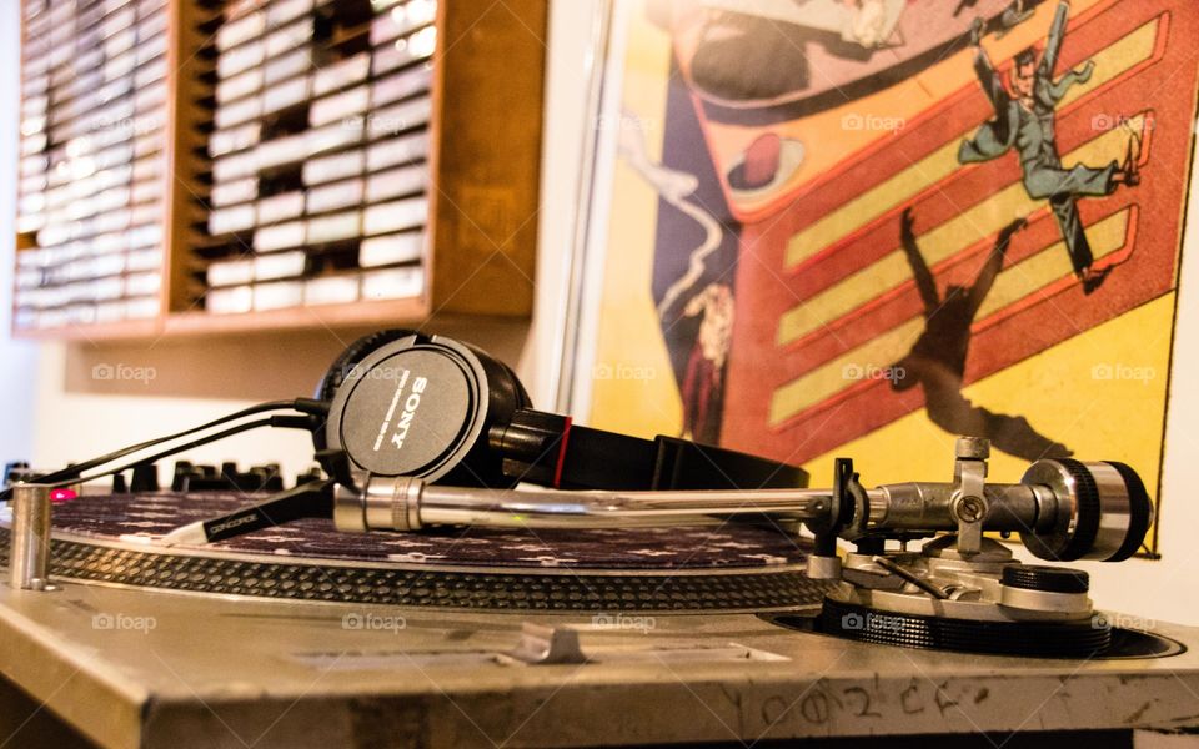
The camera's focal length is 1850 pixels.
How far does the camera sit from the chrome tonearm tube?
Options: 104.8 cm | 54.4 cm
54.4 cm
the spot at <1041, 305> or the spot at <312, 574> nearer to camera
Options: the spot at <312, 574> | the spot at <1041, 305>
the spot at <312, 574>
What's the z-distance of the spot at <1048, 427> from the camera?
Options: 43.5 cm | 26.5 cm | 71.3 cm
71.3 cm
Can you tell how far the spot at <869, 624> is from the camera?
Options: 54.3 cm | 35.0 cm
54.3 cm
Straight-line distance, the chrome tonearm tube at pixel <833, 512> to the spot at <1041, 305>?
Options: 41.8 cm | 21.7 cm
21.7 cm
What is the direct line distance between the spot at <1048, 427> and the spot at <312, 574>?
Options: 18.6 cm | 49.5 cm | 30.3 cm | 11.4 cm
30.3 cm
